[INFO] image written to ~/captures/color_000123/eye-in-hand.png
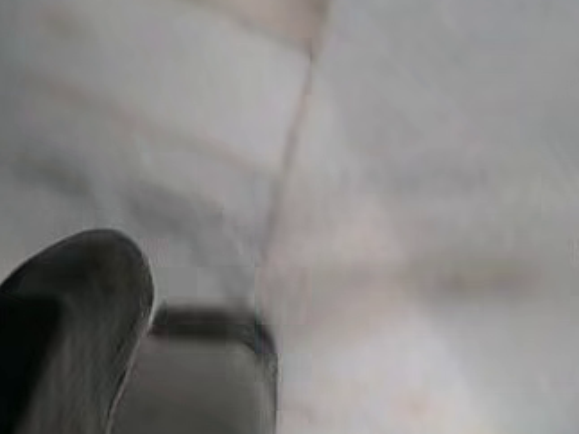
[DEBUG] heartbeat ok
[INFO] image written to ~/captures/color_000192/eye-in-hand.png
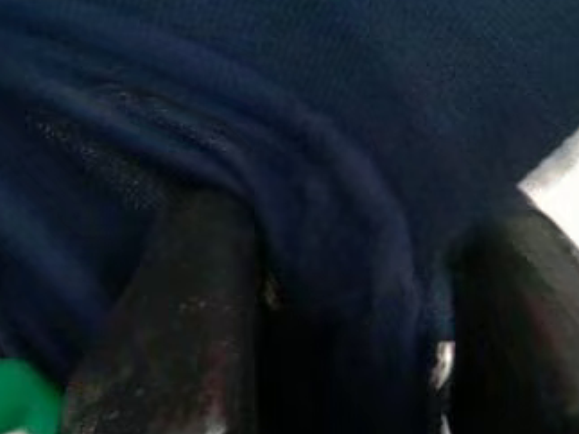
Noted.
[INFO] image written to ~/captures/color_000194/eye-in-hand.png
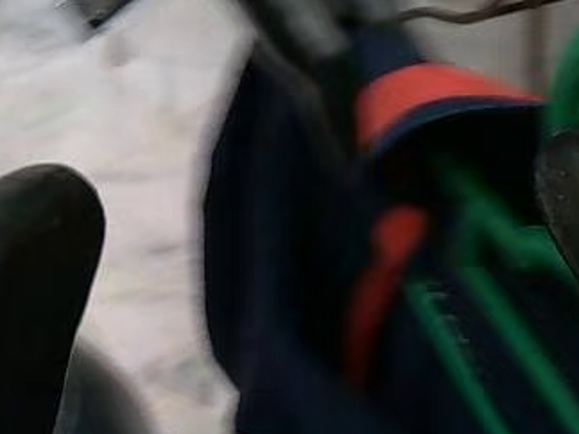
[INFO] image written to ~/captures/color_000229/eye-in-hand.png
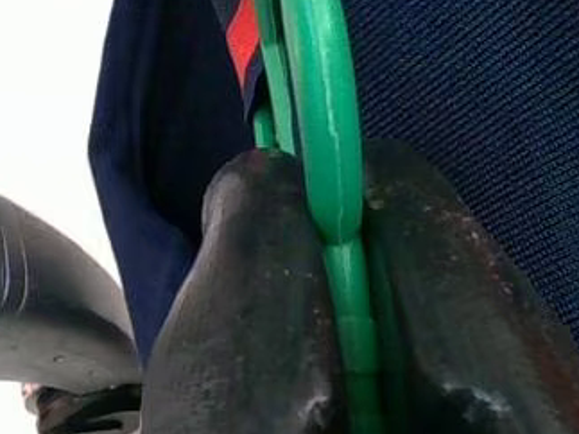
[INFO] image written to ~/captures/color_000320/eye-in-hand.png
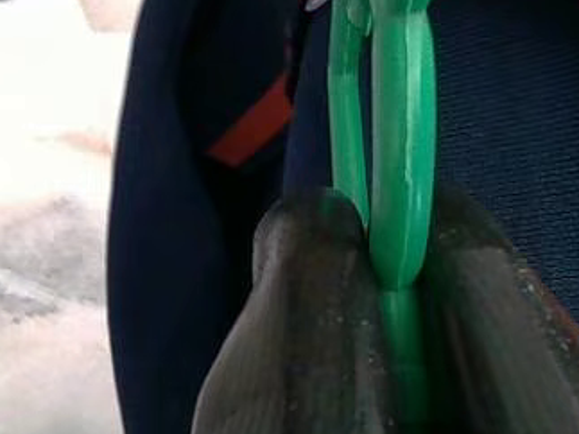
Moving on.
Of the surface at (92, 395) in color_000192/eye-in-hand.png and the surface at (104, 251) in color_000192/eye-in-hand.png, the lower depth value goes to the surface at (92, 395) in color_000192/eye-in-hand.png.
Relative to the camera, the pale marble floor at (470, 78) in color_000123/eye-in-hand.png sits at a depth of 0.626 meters.
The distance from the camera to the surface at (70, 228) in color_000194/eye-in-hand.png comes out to 0.089 meters.
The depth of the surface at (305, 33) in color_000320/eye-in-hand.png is 0.138 meters.
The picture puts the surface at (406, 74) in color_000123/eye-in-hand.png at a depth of 0.625 meters.
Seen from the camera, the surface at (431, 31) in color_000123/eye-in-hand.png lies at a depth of 0.629 meters.
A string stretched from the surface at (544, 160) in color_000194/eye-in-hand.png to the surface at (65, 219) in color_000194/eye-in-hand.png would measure 0.069 meters.
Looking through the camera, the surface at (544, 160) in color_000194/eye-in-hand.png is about 0.108 meters away.
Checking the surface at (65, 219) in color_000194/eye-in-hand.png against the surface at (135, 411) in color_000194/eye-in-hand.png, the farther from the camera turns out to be the surface at (135, 411) in color_000194/eye-in-hand.png.
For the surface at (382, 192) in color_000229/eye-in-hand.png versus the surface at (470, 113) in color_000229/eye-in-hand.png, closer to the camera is the surface at (382, 192) in color_000229/eye-in-hand.png.
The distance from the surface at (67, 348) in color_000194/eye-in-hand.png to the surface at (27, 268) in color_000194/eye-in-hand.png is 0.018 meters.
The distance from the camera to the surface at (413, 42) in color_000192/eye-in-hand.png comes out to 0.066 meters.
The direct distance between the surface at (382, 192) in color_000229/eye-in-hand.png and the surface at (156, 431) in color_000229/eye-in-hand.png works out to 0.032 meters.
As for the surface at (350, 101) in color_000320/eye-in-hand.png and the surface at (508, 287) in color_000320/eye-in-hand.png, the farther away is the surface at (350, 101) in color_000320/eye-in-hand.png.
